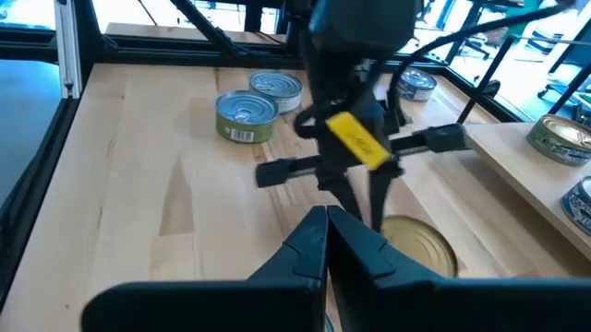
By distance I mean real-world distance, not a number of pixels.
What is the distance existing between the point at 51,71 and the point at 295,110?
367 mm

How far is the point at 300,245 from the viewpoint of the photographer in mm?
73

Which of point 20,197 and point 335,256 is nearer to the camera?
point 335,256

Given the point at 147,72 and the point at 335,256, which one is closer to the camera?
the point at 335,256

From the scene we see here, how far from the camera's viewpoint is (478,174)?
1.471 feet

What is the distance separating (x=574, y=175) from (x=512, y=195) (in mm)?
83

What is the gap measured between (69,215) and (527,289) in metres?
0.343

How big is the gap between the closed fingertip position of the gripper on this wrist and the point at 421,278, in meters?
0.053

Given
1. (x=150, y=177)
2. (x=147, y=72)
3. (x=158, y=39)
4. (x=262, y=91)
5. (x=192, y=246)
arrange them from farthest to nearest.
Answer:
(x=158, y=39) > (x=147, y=72) > (x=262, y=91) > (x=150, y=177) > (x=192, y=246)

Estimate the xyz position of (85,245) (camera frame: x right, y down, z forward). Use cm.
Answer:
(-18.7, 6.9, 25.8)

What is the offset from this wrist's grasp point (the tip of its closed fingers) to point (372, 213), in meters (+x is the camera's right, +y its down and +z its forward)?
(0.054, 0.024, 0.163)

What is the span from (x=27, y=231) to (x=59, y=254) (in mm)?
40

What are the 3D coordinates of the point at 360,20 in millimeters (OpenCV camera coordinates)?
(35, -87, 179)

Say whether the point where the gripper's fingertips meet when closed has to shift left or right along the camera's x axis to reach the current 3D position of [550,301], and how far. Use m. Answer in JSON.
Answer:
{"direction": "right", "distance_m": 0.019}

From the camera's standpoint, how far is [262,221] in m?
0.312

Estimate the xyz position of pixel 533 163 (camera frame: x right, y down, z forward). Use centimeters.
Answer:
(32.2, -0.4, 41.3)

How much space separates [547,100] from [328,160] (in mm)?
3729

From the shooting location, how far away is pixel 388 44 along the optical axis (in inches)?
7.16

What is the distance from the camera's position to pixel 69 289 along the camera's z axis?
0.756 ft

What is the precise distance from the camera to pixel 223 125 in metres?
0.389

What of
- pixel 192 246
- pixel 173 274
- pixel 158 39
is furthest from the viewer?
pixel 158 39

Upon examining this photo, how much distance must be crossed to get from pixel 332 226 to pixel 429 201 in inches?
13.27

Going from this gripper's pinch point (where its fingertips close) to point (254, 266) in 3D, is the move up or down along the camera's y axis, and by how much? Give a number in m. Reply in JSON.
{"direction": "down", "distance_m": 0.073}

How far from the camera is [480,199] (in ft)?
1.329

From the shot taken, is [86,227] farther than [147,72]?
No

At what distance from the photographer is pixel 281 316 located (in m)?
0.036

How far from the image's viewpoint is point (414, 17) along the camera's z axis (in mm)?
183
